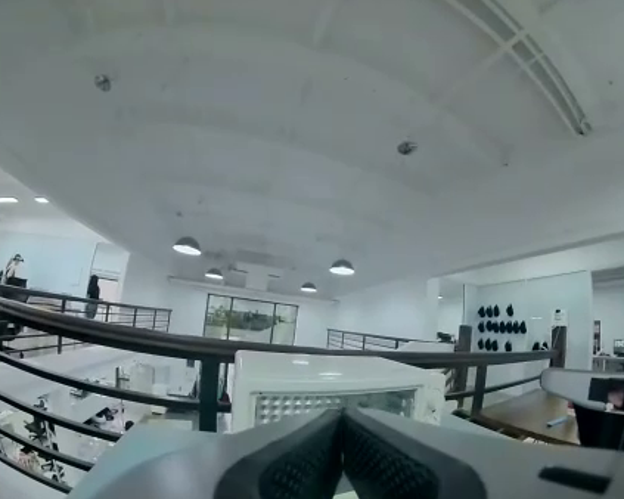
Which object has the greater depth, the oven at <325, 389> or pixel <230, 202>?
pixel <230, 202>
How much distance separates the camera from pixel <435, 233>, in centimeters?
356.9 cm
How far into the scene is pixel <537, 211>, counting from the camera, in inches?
78.6 in
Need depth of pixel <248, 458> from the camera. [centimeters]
5.1 cm
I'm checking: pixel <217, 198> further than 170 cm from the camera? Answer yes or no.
yes
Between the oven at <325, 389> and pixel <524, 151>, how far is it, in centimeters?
383.0 cm
